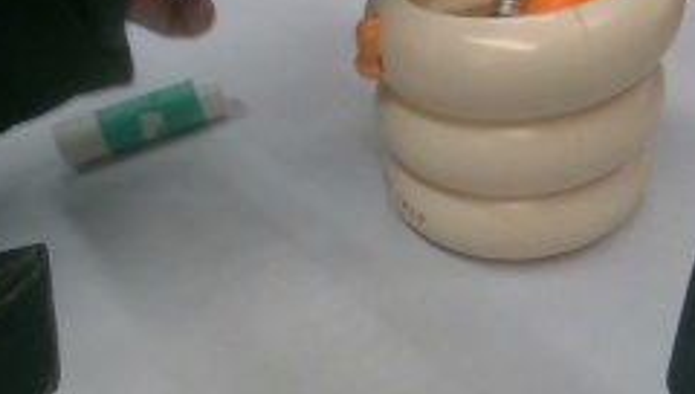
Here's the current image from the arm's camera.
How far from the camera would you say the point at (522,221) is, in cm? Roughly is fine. About 23 centimeters
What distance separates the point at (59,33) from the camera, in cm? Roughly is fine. About 21 centimeters
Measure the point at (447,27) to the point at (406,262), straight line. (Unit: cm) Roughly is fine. About 10 centimeters
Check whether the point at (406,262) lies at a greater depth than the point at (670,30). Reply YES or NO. YES
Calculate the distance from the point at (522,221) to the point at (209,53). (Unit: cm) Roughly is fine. About 27 centimeters
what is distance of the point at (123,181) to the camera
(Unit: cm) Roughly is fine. About 34 centimeters
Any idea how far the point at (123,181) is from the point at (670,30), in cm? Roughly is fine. About 26 centimeters
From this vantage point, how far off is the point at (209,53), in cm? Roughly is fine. About 43 centimeters
